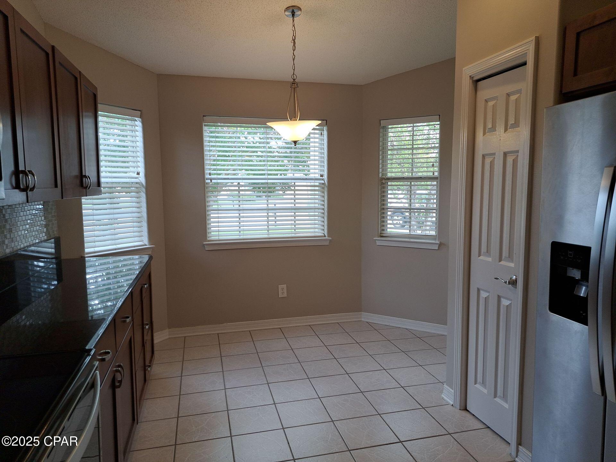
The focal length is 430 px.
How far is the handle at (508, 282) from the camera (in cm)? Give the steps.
Edge pixels: (494, 277), (517, 281)
Actual size ~ 12.5 cm
Size in the image = sqrt((517 - 494)**2 + (281 - 277)**2) = 23 px
Depth = focal length * actual size / size in the image = 430 * 12.5 / 23 = 233.7 cm
